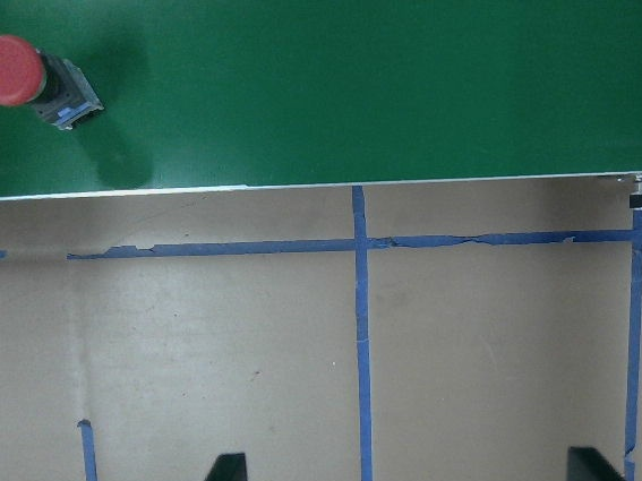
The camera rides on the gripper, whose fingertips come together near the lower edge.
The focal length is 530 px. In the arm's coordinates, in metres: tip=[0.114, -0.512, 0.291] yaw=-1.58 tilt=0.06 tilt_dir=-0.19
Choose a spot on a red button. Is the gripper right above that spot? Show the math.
Red button: at (20, 65)
Where the gripper would land: (376, 320)
Gap right in the image ≈ -0.198 m
Gap up in the image ≈ 0.169 m
Image right, in the arm's axes = (cos(yaw), sin(yaw)) = (cos(-1.58), sin(-1.58)) = (-0.009, -1.000)
Image up, in the arm's axes = (-sin(yaw), cos(yaw)) = (1.000, -0.009)
Move = gap right × image right + gap up × image up = -0.198 × (-0.009, -1.000) + 0.169 × (1.000, -0.009) = (0.171, 0.196) m
Target = tip + move = (0.114, -0.512) + (0.171, 0.196) = (0.285, -0.316) m
Length of the move = √(0.171² + 0.196²) = 0.260 m
Lined up (within 0.02 m)? 0.260 ≥ 0.02, so no
